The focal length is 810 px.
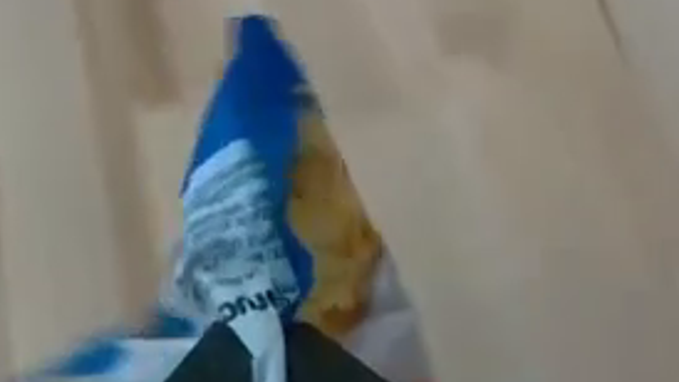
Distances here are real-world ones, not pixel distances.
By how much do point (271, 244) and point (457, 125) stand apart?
128 mm

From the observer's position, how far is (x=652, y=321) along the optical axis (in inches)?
7.75

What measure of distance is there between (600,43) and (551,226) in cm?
5.4

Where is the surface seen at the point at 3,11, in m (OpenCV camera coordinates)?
(-0.104, -0.056, 0.237)

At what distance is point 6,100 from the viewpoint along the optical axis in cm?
22.4

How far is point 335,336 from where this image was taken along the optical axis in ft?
0.346

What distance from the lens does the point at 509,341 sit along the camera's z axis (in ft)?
0.640

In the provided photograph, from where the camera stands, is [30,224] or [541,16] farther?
[541,16]

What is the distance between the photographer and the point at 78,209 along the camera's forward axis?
0.688 feet

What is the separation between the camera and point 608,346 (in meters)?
0.194

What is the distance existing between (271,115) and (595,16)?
0.498 ft

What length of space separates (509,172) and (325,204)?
0.115 m

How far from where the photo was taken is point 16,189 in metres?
0.212

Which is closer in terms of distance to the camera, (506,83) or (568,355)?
(568,355)

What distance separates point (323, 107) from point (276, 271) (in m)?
0.128

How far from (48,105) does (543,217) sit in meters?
0.137

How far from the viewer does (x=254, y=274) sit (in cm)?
9.7

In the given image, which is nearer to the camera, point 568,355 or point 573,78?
point 568,355

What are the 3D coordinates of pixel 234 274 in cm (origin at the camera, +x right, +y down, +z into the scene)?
(-1.3, 1.0, 9.7)

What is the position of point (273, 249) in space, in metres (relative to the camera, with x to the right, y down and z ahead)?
(-0.008, 0.007, 0.098)

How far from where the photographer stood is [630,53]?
0.225 metres
